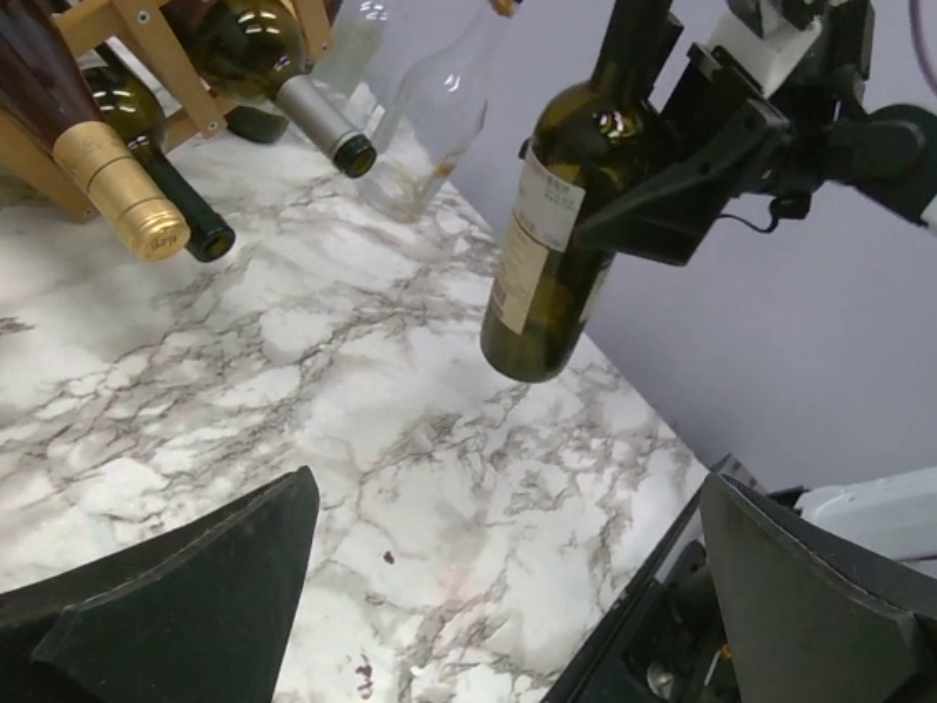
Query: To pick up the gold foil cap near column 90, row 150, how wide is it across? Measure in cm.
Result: I'd estimate 2.6cm.
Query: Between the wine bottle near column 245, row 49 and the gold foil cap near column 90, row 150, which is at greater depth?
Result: The wine bottle is the more distant one.
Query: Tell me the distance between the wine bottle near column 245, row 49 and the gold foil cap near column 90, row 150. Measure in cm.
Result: I'd say 16.1cm.
